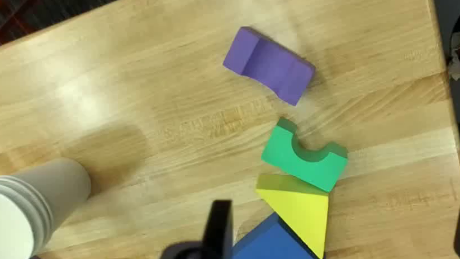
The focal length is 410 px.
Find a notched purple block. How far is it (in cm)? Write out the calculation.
Pixel: (270, 65)
Endpoints: (231, 43), (306, 87)
Span in the image = sqrt((306 - 231)^2 + (87 - 43)^2) = 87 px
True span ≈ 7.6 cm
Distance from the camera = focal length * true span / span in the image = 410 * 7.6 / 87 = 35.8 cm
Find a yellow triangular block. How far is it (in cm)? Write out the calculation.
Pixel: (307, 209)
Endpoints: (285, 223), (320, 190)
Span in the image = sqrt((320 - 285)^2 + (223 - 190)^2) = 48 px
True span ≈ 4.8 cm
Distance from the camera = focal length * true span / span in the image = 410 * 4.8 / 48 = 41.0 cm
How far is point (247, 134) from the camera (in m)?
0.421
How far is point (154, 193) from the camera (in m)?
0.458
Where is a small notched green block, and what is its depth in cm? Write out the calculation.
Pixel: (303, 169)
Endpoints: (269, 138), (342, 173)
Span in the image = sqrt((342 - 269)^2 + (173 - 138)^2) = 81 px
True span ≈ 7.6 cm
Distance from the camera = focal length * true span / span in the image = 410 * 7.6 / 81 = 38.5 cm
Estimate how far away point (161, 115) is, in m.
0.427
